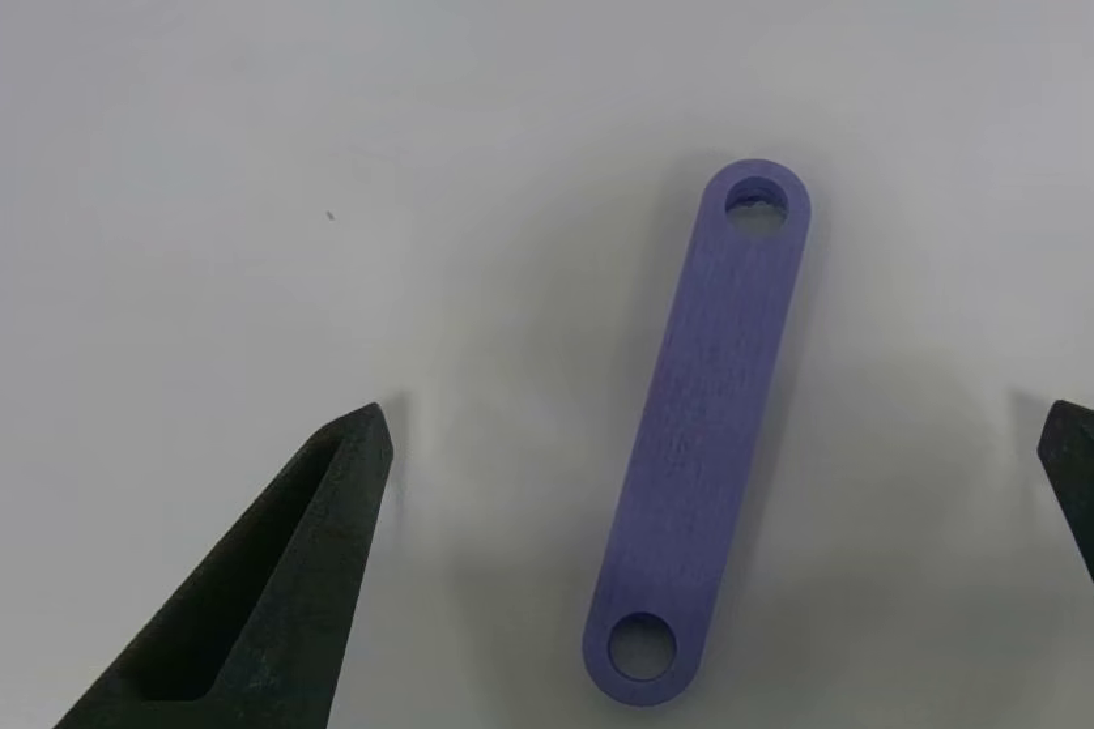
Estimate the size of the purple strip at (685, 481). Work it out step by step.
Real size ≈ 8.8 cm
Endpoints: (626, 704), (772, 162)
Size in pixels = √((772 − 626)² + (704 − 162)²) = 561 px
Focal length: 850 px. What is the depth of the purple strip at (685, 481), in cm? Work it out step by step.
Distance = focal length × real size ÷ size in pixels = 850 × 8.8 ÷ 561 = 13.3 cm
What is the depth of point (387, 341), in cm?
13.9
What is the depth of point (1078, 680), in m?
0.129
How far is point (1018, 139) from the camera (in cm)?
14.5
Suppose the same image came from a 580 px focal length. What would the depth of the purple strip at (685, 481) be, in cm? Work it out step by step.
Distance = focal length × real size ÷ size in pixels = 580 × 8.8 ÷ 561 = 9.1 cm
